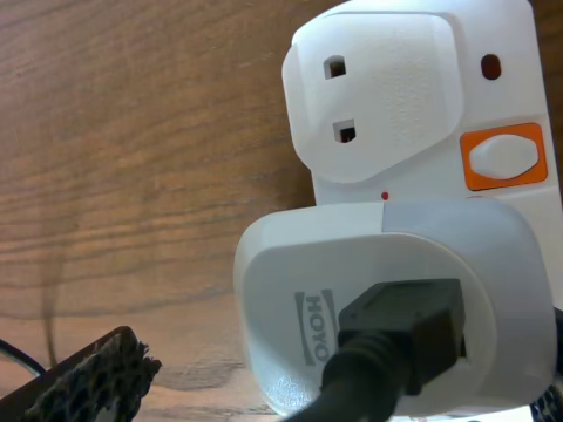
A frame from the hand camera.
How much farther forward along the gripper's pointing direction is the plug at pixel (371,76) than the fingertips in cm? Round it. 4 centimetres
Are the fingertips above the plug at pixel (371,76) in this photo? no
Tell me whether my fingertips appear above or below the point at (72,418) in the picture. above
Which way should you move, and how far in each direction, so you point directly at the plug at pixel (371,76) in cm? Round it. 2 centimetres right, 6 centimetres up
